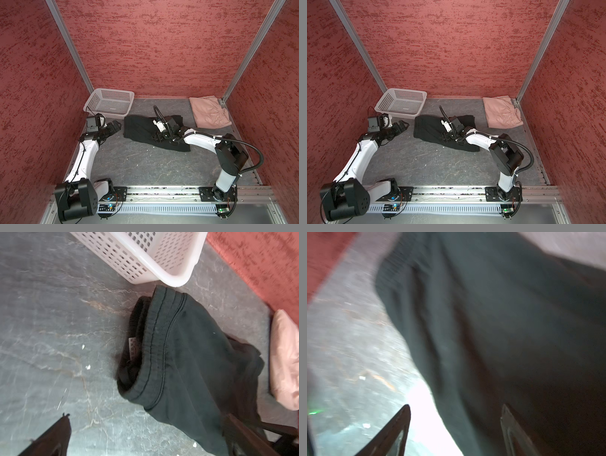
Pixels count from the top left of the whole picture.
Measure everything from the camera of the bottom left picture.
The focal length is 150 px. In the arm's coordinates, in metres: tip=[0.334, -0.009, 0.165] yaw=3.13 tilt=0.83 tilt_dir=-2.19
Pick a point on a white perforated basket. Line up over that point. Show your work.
White perforated basket: at (143, 240)
Going straight down, the gripper lands at: (88, 391)
Offset right in the image ≈ 0.083 m
Offset up in the image ≈ 0.261 m
Image right, in the arm's axes = (cos(yaw), sin(yaw)) = (cos(3.13), sin(3.13)) = (-1.000, 0.012)
Image up, in the arm's axes = (-sin(yaw), cos(yaw)) = (-0.012, -1.000)
Move = offset right * image right + offset up * image up = 0.083 * (-1.000, 0.012) + 0.261 * (-0.012, -1.000) = (-0.086, -0.260) m
Goal = tip + move = (0.334, -0.009) + (-0.086, -0.260) = (0.248, -0.269) m
Length of the move = sqrt((-0.086)^2 + (-0.260)^2) = 0.274 m
Lined up before moving (within 0.02 m)? 0.274 >= 0.02, so no
